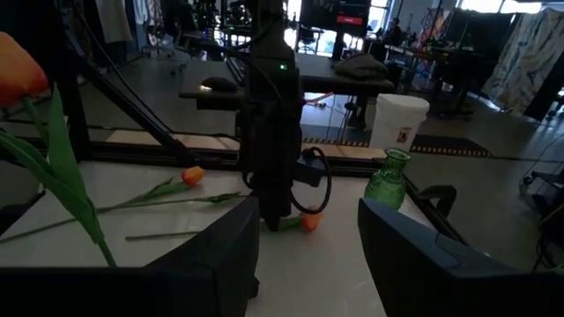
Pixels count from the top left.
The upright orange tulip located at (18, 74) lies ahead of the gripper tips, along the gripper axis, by 90 millimeters.
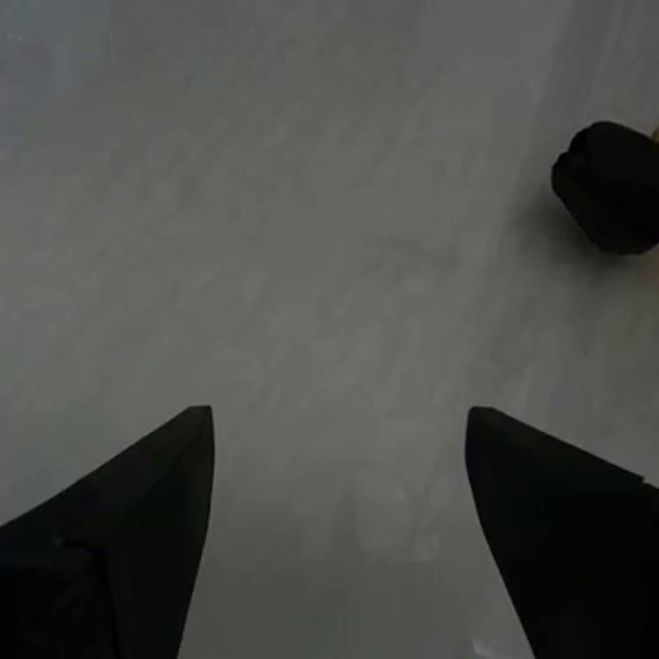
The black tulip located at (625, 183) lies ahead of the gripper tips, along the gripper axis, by 93 millimeters.
